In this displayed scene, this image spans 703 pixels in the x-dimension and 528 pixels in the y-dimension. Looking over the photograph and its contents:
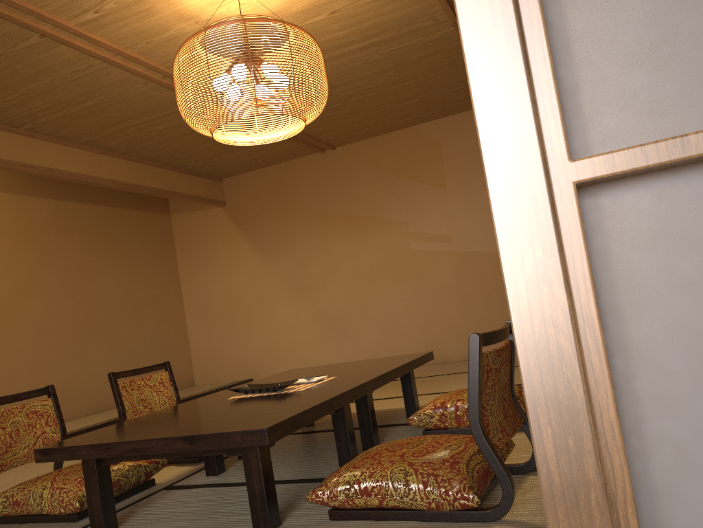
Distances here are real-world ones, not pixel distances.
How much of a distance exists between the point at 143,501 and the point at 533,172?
9.14 feet

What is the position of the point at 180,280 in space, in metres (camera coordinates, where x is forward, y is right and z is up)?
(7.58, -2.13, -0.06)

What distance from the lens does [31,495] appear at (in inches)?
101

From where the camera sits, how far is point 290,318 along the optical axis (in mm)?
6995

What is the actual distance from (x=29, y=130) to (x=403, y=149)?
3.52 meters

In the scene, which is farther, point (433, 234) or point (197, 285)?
point (197, 285)

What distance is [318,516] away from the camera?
206cm

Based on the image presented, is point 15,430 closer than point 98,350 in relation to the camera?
Yes

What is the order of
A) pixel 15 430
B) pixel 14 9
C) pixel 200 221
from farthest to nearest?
pixel 200 221
pixel 14 9
pixel 15 430

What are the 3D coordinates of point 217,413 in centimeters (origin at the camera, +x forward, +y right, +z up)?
(240, -53, -54)

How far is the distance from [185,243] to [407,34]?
4317 mm

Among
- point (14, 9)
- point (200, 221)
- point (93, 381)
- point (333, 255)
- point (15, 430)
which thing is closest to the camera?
point (15, 430)

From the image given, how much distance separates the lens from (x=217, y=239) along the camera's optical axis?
737 cm

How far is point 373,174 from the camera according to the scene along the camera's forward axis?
660cm

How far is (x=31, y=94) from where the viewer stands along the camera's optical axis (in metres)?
4.20

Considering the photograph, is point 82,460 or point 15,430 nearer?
point 82,460

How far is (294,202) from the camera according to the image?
22.9ft

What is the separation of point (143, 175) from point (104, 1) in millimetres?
2938

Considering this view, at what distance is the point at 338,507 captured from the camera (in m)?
1.97

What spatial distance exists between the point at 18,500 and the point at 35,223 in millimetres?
3837

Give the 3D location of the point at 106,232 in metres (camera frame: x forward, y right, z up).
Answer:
(6.58, -2.65, 0.48)

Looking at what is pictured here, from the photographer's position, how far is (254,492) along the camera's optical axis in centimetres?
200

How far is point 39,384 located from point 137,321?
1.43 metres
